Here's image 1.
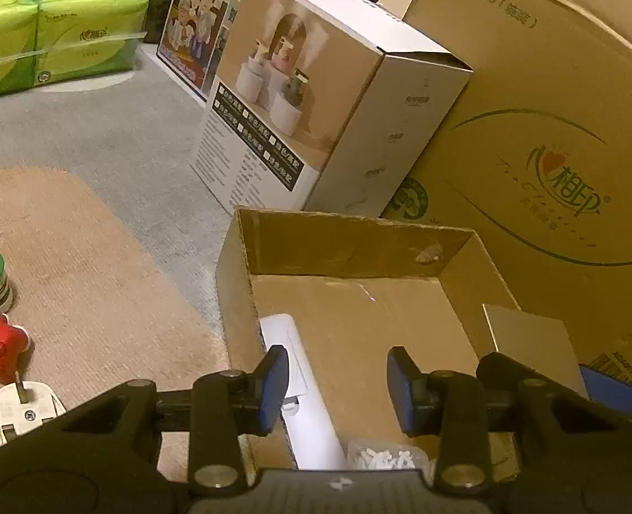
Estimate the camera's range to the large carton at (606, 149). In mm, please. The camera is 251 mm from the large carton at (606, 149).
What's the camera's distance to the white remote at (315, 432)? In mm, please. 209 mm from the camera.
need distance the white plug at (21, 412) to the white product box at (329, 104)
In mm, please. About 242 mm apart.
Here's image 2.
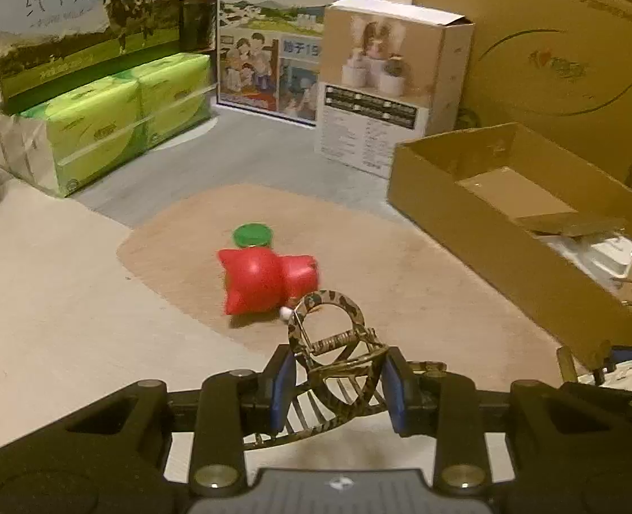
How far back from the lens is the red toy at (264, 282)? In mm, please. The depth is 277 mm.
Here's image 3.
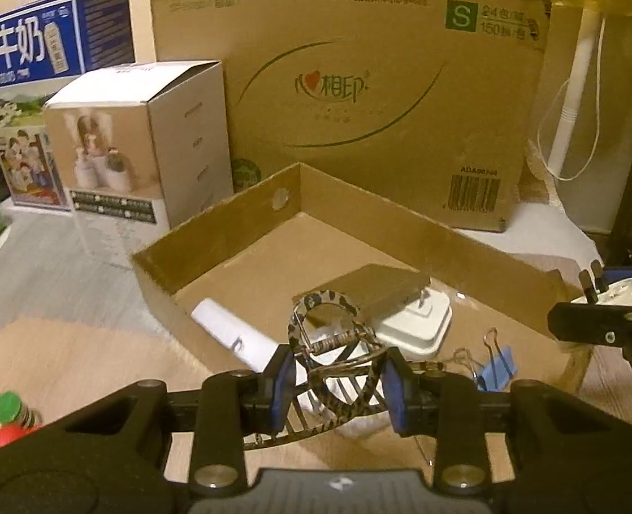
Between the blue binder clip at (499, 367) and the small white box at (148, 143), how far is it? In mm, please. Best guess: 330 mm.
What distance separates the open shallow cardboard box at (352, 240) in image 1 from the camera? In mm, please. Maybe 306 mm.
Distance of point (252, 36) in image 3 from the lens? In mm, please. It's about 370 mm away.
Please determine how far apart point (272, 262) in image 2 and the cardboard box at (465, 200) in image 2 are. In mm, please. About 165 mm apart.
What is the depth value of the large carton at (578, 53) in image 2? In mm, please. Depth: 383 mm.
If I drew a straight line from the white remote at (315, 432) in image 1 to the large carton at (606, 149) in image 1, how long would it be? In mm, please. 280 mm or so.
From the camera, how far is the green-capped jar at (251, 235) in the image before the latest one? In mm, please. 317 mm.
